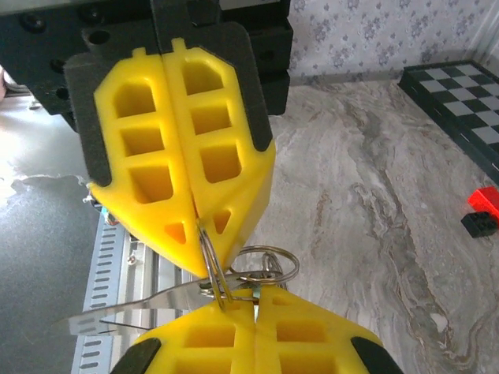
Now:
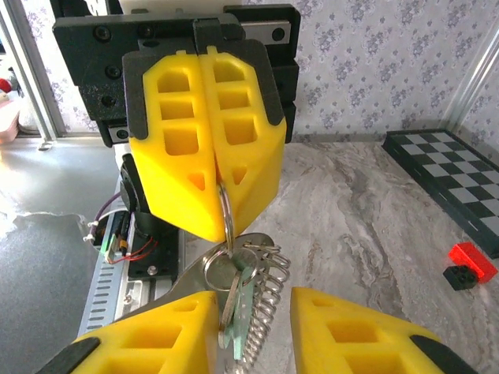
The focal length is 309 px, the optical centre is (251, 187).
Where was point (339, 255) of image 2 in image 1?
[349, 205]
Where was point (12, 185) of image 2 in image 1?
[6, 148]
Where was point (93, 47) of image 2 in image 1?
moved
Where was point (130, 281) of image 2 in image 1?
[133, 241]
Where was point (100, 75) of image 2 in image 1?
moved
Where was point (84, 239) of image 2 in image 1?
[84, 201]
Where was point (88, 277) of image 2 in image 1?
[91, 238]
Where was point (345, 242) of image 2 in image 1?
[356, 192]
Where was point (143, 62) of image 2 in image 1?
moved
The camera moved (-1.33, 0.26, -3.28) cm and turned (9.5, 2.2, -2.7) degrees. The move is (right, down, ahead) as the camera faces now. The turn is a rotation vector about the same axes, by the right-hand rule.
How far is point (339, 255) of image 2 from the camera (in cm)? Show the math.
Match in image 1: (349, 205)
Lens distortion: small
With the camera's turn undone = (349, 205) rotated by (-9.5, -2.2, 2.7) degrees = (336, 261)
Shift in y = 261 − 255 = 6 px, too small to triangulate
Depth ≈ 50.3 cm
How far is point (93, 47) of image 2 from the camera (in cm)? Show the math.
Match in image 1: it moved, so can't triangulate
Depth ≈ 11.9 cm
